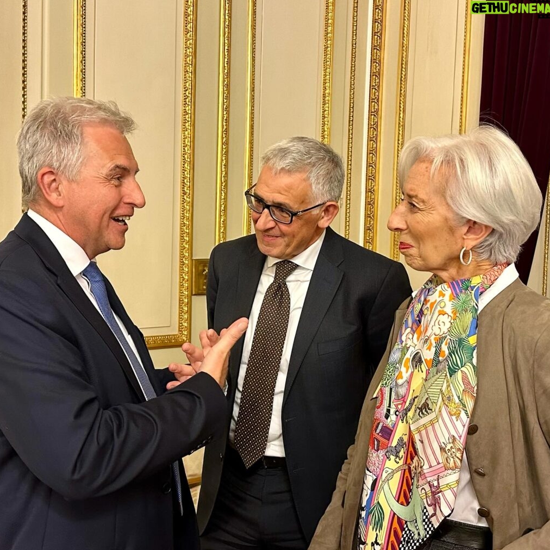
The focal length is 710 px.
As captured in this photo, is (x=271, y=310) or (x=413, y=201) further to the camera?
(x=271, y=310)

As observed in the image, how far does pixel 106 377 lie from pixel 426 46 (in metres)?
3.58

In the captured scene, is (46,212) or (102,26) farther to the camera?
(102,26)

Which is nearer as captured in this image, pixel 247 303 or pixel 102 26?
pixel 247 303

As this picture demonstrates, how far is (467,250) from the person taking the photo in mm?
1755

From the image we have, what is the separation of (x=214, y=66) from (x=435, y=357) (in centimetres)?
258

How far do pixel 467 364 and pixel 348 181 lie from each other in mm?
3129

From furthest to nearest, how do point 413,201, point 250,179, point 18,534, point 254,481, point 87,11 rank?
point 250,179 > point 87,11 > point 254,481 > point 413,201 > point 18,534

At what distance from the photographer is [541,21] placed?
152 inches

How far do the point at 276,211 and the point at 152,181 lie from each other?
147cm

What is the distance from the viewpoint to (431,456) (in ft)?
5.47

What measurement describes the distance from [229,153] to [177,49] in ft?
2.06

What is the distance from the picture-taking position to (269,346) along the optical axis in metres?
2.31

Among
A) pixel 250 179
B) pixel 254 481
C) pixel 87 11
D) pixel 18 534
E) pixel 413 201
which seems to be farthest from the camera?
pixel 250 179

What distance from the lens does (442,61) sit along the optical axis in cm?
437

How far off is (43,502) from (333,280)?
118cm

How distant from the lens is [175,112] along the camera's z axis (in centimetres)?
370

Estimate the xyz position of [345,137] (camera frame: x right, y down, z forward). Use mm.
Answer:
(460, -893, 4605)

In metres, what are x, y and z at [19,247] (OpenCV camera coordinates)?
(-0.58, -0.06, 1.61)

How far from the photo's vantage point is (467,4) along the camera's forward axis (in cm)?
421

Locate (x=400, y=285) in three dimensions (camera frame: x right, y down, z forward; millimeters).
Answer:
(426, 36, 2420)

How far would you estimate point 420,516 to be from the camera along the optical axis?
66.5 inches

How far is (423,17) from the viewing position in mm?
4484
